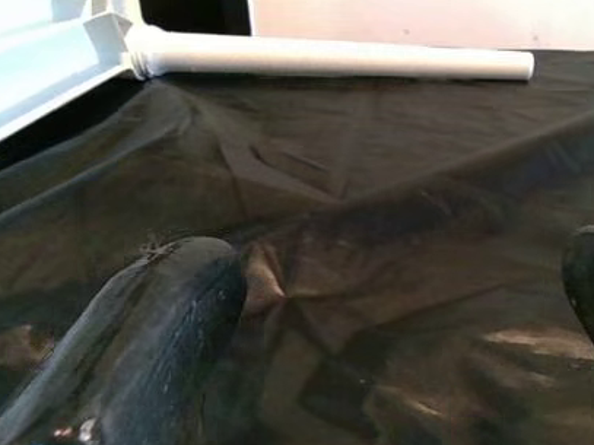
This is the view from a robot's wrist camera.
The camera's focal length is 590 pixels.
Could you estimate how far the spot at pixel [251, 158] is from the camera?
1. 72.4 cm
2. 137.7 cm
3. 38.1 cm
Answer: 3. 38.1 cm
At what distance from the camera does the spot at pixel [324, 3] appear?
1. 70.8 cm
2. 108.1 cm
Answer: 1. 70.8 cm
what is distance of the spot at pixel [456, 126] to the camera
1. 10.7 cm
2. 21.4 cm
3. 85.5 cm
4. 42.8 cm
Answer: 4. 42.8 cm
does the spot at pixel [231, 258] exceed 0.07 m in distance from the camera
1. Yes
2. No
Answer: 1. Yes
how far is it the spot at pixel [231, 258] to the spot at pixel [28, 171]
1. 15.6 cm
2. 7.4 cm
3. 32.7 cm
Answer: 3. 32.7 cm
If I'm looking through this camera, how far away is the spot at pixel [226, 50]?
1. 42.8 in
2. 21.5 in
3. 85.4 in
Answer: 2. 21.5 in
